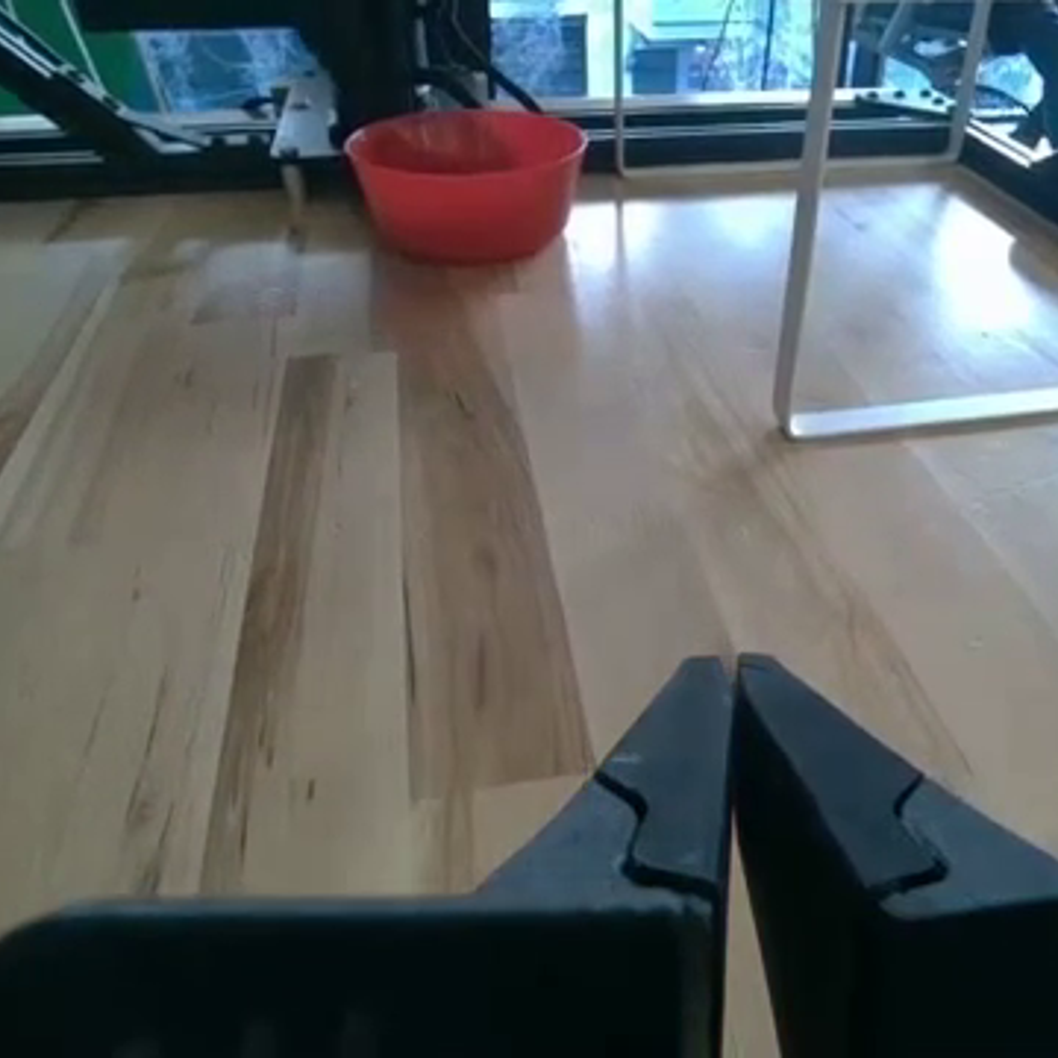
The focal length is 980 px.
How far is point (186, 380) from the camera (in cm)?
38.0
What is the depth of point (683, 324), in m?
0.428
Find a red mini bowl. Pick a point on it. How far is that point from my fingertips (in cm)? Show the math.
Where the fingertips would meet: pixel (740, 700), depth ≈ 10.9 cm
Red mini bowl: pixel (474, 216), depth ≈ 45.3 cm
Ahead = object depth - fingertip depth = 45.3 - 10.9 = 34.4 cm
Right of the fingertips ≈ -9.1 cm
Down from the fingertips ≈ -16.7 cm
Straight-line distance = sqrt(ahead^2 + right^2 + down^2) = sqrt(34.4^2 + (-9.1)^2 + (-16.7)^2) = 39.3 cm
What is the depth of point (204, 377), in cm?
38.2
